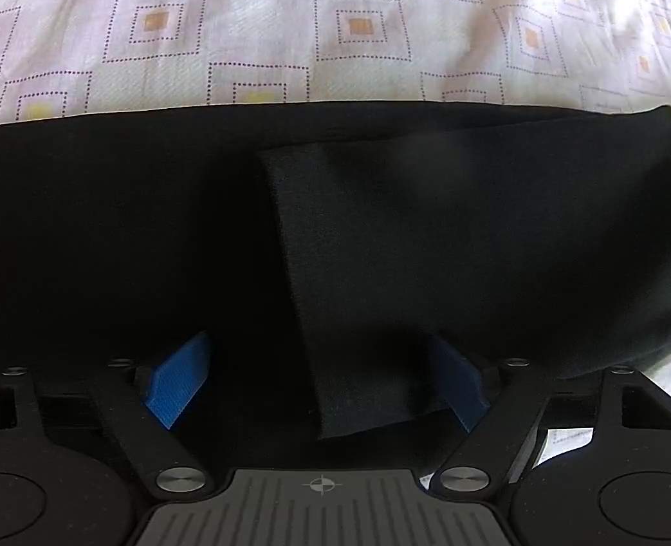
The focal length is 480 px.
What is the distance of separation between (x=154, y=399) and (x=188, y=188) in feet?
0.261

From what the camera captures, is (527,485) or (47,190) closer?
(527,485)

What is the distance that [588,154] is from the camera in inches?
6.24

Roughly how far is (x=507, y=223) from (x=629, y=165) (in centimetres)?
6.3

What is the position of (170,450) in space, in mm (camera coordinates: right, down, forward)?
(-26, 29, 70)

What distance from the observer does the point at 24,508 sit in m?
0.051

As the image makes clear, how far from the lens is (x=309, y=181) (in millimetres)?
144

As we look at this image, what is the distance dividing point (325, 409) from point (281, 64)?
0.130 meters

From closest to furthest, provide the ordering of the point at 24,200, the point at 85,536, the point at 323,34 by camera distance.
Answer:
the point at 85,536, the point at 24,200, the point at 323,34

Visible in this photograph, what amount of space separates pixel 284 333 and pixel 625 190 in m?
0.138

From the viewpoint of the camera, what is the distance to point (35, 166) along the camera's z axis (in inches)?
5.55

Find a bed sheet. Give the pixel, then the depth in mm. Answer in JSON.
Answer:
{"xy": [260, 11], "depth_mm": 178}

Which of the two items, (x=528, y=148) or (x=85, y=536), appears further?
(x=528, y=148)

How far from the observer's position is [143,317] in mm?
147

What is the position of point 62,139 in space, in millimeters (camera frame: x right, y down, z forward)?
(-95, -45, 144)

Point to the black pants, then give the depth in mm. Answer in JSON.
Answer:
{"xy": [36, 249], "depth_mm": 140}

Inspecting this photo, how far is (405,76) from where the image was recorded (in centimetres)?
18.7

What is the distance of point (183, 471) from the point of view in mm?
65

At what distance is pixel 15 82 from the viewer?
0.152 metres
